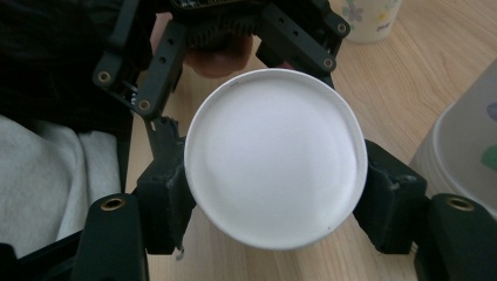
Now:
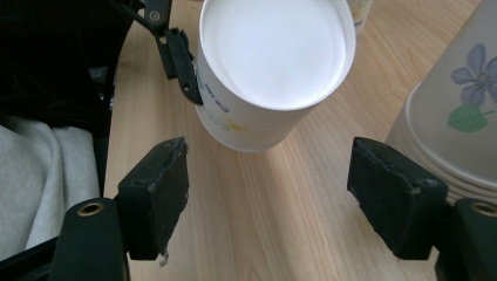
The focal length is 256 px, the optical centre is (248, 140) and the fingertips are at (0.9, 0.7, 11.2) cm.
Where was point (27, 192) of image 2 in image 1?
[53, 198]
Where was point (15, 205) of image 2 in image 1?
[42, 211]
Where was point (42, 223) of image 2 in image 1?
[67, 230]
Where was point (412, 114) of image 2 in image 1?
[440, 141]
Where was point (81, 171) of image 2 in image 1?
[104, 177]
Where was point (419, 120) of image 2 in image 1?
[447, 151]
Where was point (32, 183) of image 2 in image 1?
[57, 188]
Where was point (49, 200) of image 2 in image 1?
[74, 208]
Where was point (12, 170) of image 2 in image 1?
[39, 176]
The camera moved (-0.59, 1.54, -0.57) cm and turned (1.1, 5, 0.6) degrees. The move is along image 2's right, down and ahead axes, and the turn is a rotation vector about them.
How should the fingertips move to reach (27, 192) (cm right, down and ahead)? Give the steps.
Same point in image 1: (53, 198)
Lens distortion: small
Corrected for the turn = (53, 198) rotated by (-1.1, -5, -0.6) degrees = (15, 210)
Shift in y = 210 - 192 = 18 px
Pixels from centre = 210 - 140 = 70 px
Depth = (focal length * move down - pixels from centre * move ahead) / shift = (256 * 1.54 - 70 * (-0.57)) / 18 = (394.24 - (-39.9)) / 18 = 434.14 / 18 = 24.1 cm
Right of the camera ~ -21.0 cm
Down from the camera ~ 5.0 cm
From the fingertips = (right, down, depth) - fingertips = (-21.0, 5.0, 24.1) - (0.9, 0.7, 11.2) = (-21.9, 4.3, 12.9) cm
Is that point where the fingertips would close? no
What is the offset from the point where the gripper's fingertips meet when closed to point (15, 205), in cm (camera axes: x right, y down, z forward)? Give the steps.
Same point in image 1: (42, 211)
Lens distortion: small
Corrected for the turn = (42, 211) rotated by (-1.1, -5, -0.6) degrees = (2, 225)
Shift in y = 225 - 205 = 20 px
Pixels from centre = 225 - 140 = 85 px
Depth = (focal length * move down - pixels from centre * move ahead) / shift = (256 * 1.54 - 85 * (-0.57)) / 20 = (394.24 - (-48.45)) / 20 = 442.69 / 20 = 22.1 cm
Right of the camera ~ -20.3 cm
Down from the camera ~ 5.7 cm
From the fingertips = (right, down, depth) - fingertips = (-20.3, 5.7, 22.1) - (0.9, 0.7, 11.2) = (-21.2, 5.0, 10.9) cm
Is that point where the fingertips would close? no
